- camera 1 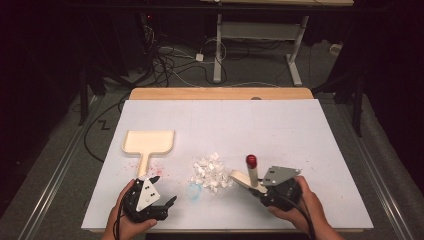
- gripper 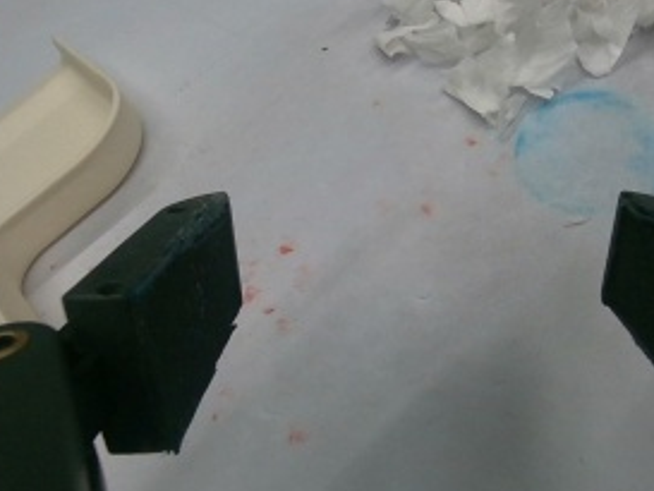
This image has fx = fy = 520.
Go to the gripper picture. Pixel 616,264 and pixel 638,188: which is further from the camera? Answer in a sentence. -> It would be pixel 638,188.
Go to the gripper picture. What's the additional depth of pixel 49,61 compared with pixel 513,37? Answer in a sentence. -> Pixel 49,61 is farther by 0.103m.
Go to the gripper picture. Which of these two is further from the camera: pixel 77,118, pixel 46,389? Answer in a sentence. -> Pixel 77,118 is deeper.
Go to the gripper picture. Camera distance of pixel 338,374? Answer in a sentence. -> The camera is 0.137m from pixel 338,374.
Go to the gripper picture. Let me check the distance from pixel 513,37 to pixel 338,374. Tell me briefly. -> Close to 0.131m.
